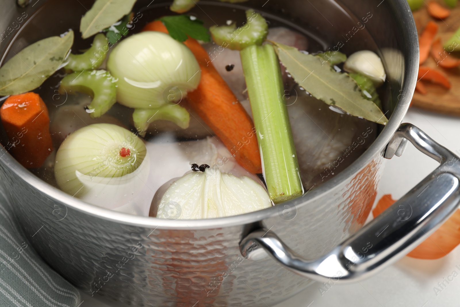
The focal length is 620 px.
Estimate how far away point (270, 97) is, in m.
0.406
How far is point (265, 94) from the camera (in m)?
0.407
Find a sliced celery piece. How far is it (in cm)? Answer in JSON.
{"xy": [271, 122], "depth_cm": 39.9}
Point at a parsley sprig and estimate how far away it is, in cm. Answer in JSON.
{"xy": [186, 27], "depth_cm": 43.3}
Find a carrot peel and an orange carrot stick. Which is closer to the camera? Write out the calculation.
Carrot peel: pixel (427, 40), depth: about 50.7 cm
Orange carrot stick: pixel (220, 108), depth: about 41.2 cm
Comparison: 41.2 < 50.7
Closer: orange carrot stick
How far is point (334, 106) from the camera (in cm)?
40.5
